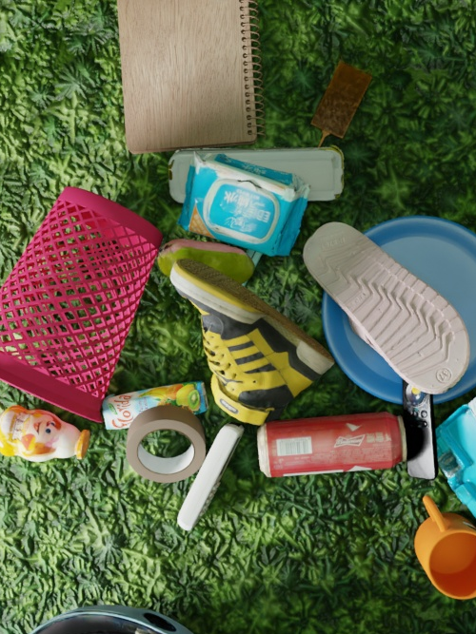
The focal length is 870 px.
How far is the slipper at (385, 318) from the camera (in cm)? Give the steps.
Edges: (315, 231), (461, 376)
Real size across the view ≈ 23.6 cm
Size in the image = √((461 - 315)² + (376 - 231)²) = 206 px
Depth = focal length × real size / size in the image = 870 × 23.6 / 206 = 99.7 cm
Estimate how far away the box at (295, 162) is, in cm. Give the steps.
Edges: (169, 176), (343, 173)
Real size across the view ≈ 20.8 cm
Size in the image = √((343 - 169)² + (176 - 173)²) = 174 px
Depth = focal length × real size / size in the image = 870 × 20.8 / 174 = 104.0 cm
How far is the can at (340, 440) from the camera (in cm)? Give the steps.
Edges: (257, 450), (405, 438)
Real size across the view ≈ 17.4 cm
Size in the image = √((405 - 257)² + (450 - 438)²) = 148 px
Depth = focal length × real size / size in the image = 870 × 17.4 / 148 = 102.3 cm
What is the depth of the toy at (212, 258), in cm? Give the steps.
Edges: (157, 255), (254, 265)
Real size across the view ≈ 11.3 cm
Size in the image = √((254 - 157)² + (265 - 255)²) = 98 px
Depth = focal length × real size / size in the image = 870 × 11.3 / 98 = 100.3 cm
